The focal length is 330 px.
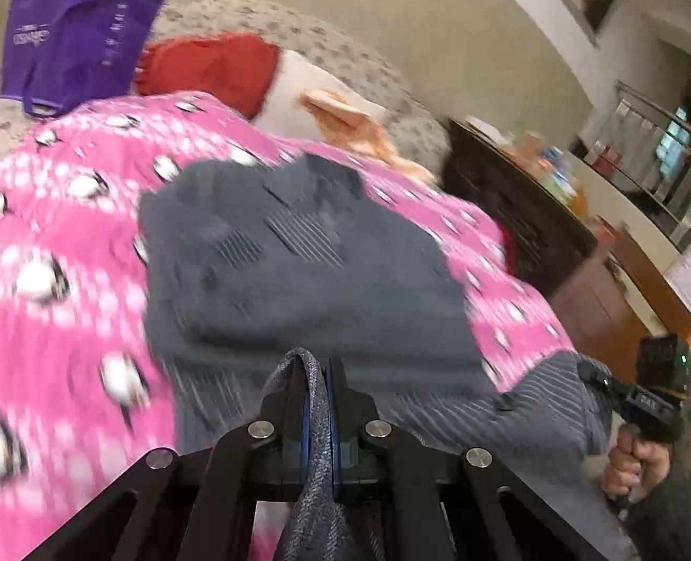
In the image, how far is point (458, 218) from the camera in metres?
0.808

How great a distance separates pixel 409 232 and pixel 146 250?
39.4 cm

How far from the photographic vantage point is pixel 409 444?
0.073 m

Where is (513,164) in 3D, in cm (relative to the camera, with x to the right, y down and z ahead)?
(68.5, -46.5, 113.3)

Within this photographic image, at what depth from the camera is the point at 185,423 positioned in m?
0.188

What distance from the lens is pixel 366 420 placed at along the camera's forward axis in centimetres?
8.5

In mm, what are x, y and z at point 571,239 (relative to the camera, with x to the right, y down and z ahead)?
(766, -140, 900)

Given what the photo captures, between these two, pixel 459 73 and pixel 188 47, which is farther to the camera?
pixel 459 73

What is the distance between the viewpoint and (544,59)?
4.286 ft

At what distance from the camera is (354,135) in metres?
0.871

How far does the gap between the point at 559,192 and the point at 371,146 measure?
2.833 ft

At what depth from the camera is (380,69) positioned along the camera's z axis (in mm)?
1007

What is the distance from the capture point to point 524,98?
1.466 metres

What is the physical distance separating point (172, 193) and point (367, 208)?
0.299 meters

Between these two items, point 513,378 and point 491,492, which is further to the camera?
point 513,378

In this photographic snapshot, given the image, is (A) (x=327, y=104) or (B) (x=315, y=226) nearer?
(B) (x=315, y=226)

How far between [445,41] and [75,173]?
1549 millimetres

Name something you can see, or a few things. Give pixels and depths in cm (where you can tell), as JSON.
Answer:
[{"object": "grey pinstriped jacket", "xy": [298, 272]}, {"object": "red cushion", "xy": [214, 71], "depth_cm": 71.7}, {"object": "dark wooden cabinet", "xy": [531, 224], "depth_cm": 105.4}, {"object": "purple bag", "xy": [71, 34]}]
